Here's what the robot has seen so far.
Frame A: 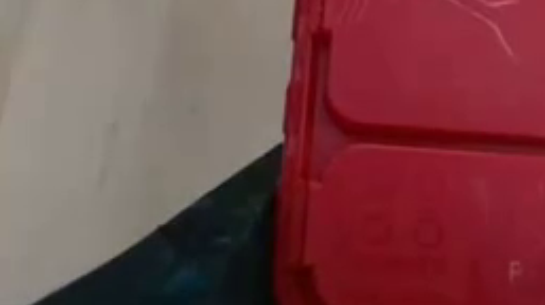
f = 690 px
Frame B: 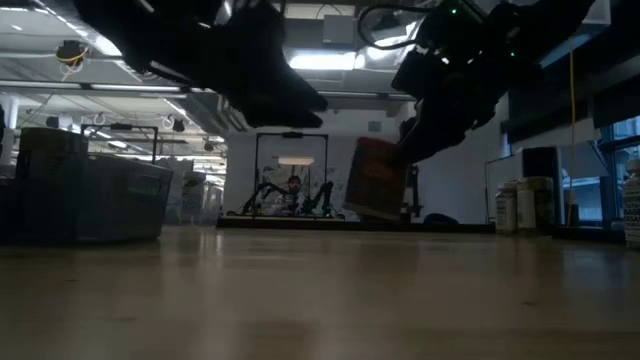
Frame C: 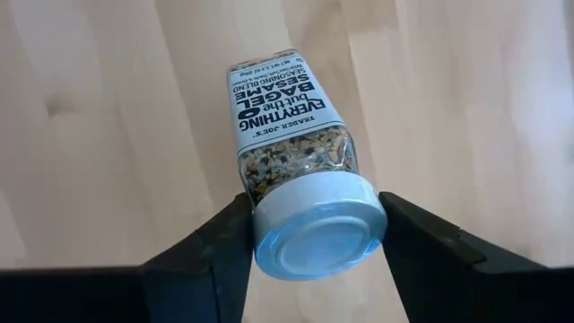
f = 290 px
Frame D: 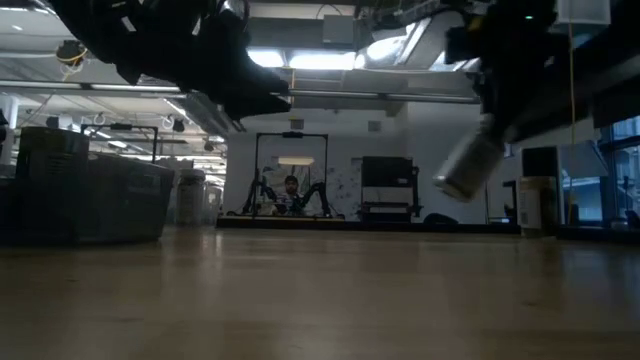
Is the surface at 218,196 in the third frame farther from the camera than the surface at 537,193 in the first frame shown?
Yes.
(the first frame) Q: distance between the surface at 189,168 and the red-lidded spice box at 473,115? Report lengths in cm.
About 14.0cm.
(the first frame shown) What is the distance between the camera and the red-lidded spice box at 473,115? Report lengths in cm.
About 7.9cm.
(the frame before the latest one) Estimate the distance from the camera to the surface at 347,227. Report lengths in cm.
About 8.4cm.
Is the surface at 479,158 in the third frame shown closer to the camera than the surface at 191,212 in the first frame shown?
No.
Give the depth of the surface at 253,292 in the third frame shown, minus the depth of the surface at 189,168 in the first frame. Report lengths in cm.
3.8cm.
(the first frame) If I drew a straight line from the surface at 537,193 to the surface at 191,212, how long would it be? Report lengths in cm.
About 4.0cm.
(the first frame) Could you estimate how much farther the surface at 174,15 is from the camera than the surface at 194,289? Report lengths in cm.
About 16.4cm.
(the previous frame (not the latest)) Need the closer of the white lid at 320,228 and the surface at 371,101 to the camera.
The white lid at 320,228.
